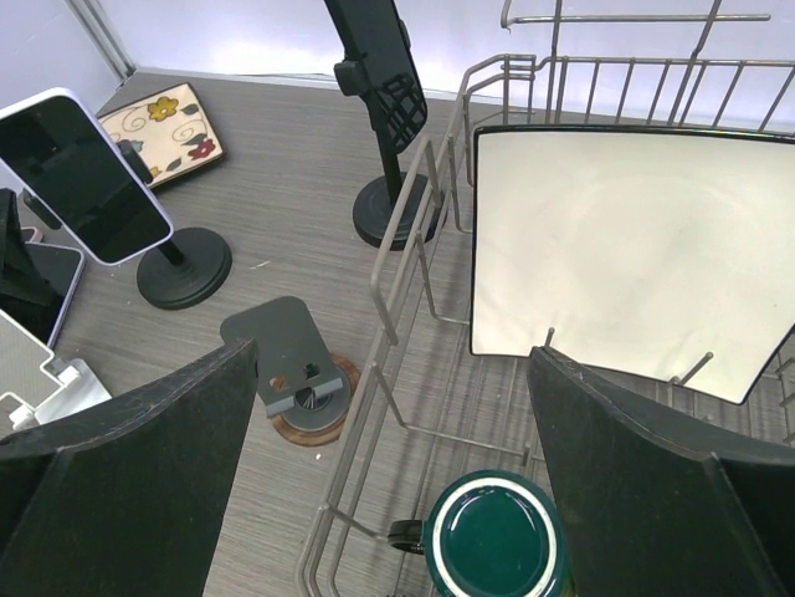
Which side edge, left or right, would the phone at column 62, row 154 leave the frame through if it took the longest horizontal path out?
right
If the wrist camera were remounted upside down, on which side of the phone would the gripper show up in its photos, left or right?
left
